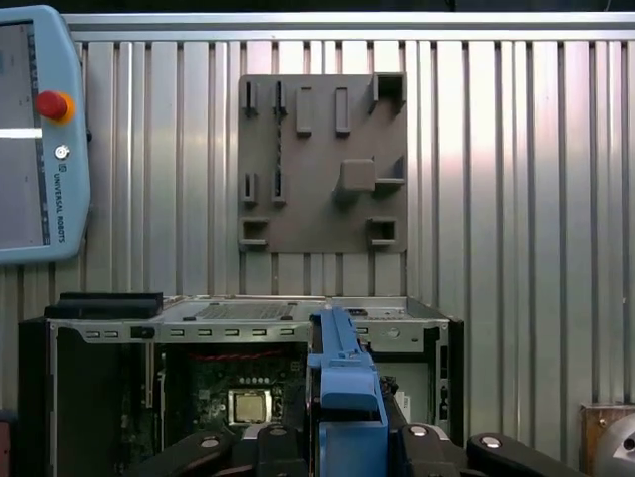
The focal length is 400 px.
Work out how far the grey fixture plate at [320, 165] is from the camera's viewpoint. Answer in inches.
18.9 in

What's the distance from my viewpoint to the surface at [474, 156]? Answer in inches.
19.4 in

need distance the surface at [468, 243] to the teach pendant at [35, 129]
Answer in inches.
20.9 in

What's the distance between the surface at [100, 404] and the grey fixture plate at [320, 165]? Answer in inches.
14.1 in

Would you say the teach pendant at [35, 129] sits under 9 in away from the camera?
no

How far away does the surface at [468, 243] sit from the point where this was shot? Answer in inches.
19.3 in

